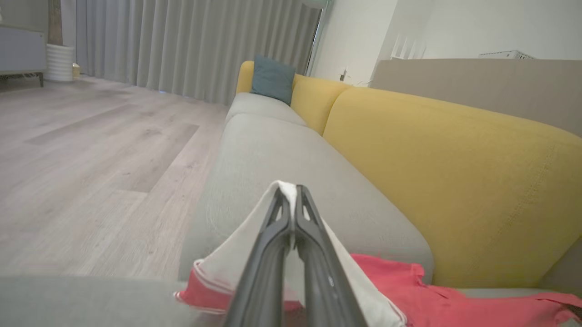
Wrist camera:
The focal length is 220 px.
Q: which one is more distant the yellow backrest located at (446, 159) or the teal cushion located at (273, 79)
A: the teal cushion
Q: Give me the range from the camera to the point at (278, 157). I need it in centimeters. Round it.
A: 73 cm
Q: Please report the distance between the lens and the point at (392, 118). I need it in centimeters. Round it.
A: 84 cm
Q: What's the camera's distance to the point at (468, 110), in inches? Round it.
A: 25 in
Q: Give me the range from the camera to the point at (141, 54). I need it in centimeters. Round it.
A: 289 cm
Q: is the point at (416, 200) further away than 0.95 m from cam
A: no
